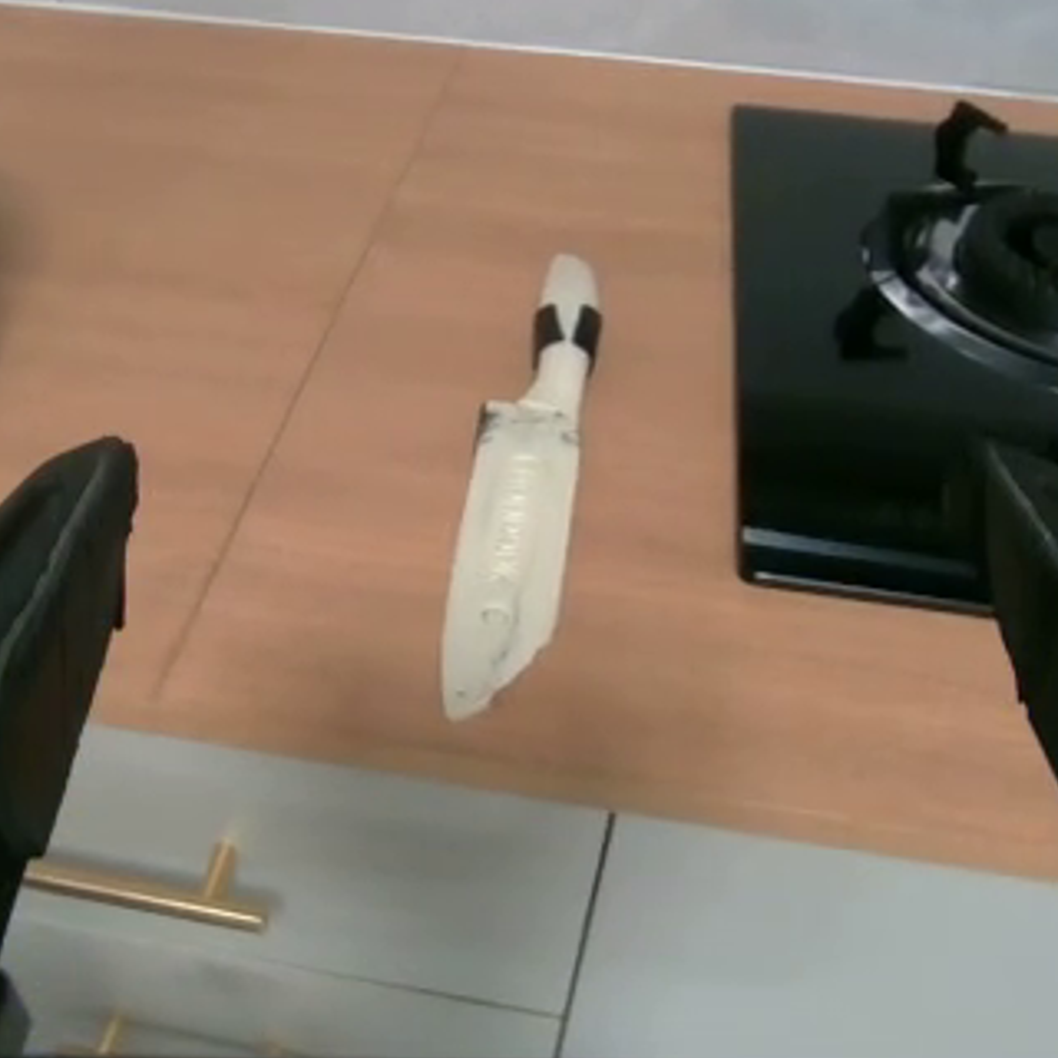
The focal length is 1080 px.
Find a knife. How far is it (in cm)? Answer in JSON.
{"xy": [517, 507], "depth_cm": 40.4}
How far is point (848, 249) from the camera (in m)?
0.564
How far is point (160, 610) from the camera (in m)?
0.378
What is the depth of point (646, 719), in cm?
35.7
